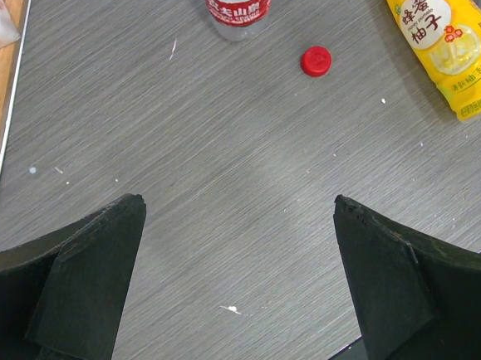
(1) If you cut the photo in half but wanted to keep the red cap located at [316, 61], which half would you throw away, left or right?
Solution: left
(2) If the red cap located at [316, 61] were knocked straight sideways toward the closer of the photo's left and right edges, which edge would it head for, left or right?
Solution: right
